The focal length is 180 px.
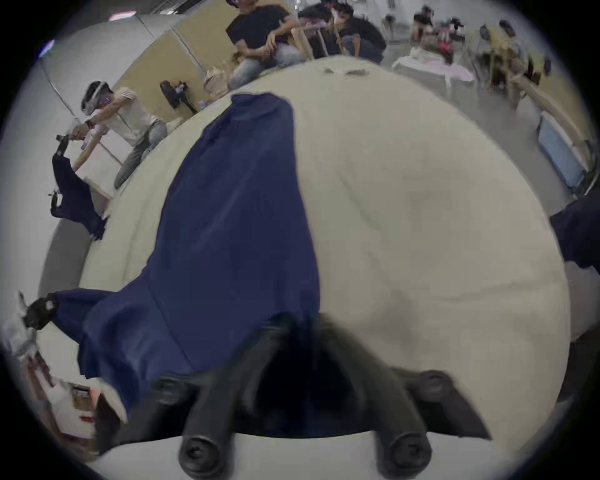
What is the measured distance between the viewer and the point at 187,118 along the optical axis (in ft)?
4.33
